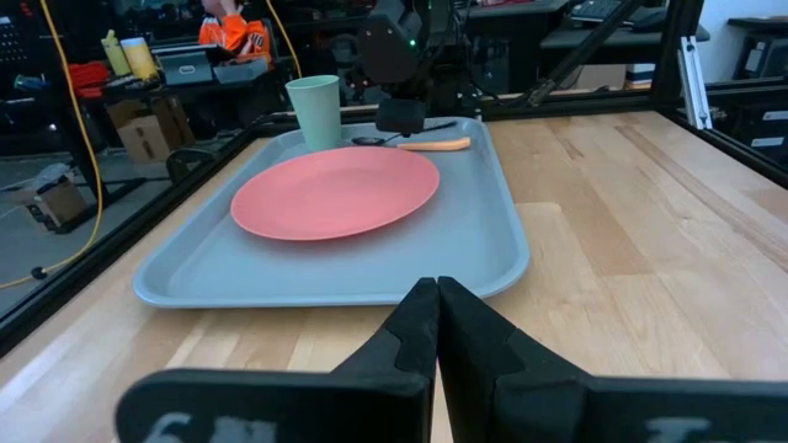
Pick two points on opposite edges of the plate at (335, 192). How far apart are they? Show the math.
Real size ~ 23.9 cm
Opposite edges: (232, 212), (439, 174)
Size in the image = sqrt((439 - 232)**2 + (212 - 174)**2) = 210 px
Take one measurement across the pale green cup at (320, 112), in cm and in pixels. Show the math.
Real size ~ 6.6 cm
Opposite edges: (297, 116), (339, 109)
Size in the image = sqrt((339 - 297)**2 + (116 - 109)**2) = 43 px
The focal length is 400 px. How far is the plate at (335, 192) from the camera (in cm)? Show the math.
Depth = focal length * real size / size in the image = 400 * 23.9 / 210 = 45.5 cm
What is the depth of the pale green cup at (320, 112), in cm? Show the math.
Depth = focal length * real size / size in the image = 400 * 6.6 / 43 = 61.4 cm
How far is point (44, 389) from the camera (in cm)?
28.3
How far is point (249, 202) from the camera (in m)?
0.47
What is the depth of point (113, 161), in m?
3.31
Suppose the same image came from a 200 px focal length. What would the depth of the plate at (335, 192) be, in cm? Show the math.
Depth = focal length * real size / size in the image = 200 * 23.9 / 210 = 22.8 cm
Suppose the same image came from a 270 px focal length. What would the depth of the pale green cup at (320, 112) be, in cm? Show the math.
Depth = focal length * real size / size in the image = 270 * 6.6 / 43 = 41.4 cm
